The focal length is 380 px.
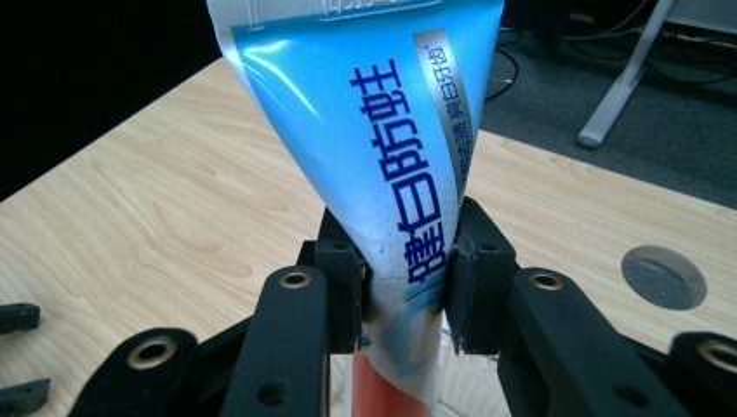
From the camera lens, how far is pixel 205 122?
436 mm

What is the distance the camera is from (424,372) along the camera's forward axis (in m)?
0.093

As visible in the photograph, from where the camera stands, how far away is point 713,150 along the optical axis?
1127 millimetres

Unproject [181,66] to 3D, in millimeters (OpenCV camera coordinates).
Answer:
(-327, -248, 660)

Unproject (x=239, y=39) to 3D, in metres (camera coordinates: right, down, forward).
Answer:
(-0.025, -0.033, 0.072)

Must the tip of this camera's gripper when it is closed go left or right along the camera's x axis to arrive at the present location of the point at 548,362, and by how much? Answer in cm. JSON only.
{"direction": "right", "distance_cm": 1.9}

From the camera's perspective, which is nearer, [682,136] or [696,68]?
[682,136]

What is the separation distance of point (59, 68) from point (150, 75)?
0.408 ft

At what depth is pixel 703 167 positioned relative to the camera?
108.8cm

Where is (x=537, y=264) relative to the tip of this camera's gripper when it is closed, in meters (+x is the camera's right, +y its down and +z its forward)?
(0.115, 0.035, 0.162)

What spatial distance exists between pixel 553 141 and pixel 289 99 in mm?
1324

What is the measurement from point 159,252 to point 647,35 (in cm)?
148.4

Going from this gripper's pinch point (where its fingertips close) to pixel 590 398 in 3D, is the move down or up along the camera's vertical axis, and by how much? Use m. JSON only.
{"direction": "down", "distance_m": 0.018}

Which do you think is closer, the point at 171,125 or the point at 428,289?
the point at 428,289

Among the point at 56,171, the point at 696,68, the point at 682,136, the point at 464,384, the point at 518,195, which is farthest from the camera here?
the point at 696,68

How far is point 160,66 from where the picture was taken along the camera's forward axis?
0.628 m

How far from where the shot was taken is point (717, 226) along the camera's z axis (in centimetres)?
27.7

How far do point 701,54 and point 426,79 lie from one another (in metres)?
1.913

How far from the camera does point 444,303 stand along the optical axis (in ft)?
0.293

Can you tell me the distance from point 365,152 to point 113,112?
66.2cm

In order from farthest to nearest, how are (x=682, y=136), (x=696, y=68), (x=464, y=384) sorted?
(x=696, y=68) → (x=682, y=136) → (x=464, y=384)

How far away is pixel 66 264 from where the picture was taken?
0.328 metres

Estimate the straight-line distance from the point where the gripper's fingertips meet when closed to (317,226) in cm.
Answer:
21.6

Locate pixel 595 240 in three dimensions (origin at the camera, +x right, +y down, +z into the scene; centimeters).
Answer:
(17.1, 2.4, 28.2)

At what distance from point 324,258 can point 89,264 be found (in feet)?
1.120

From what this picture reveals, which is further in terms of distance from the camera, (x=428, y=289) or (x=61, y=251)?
(x=61, y=251)

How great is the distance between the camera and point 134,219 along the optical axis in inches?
13.85
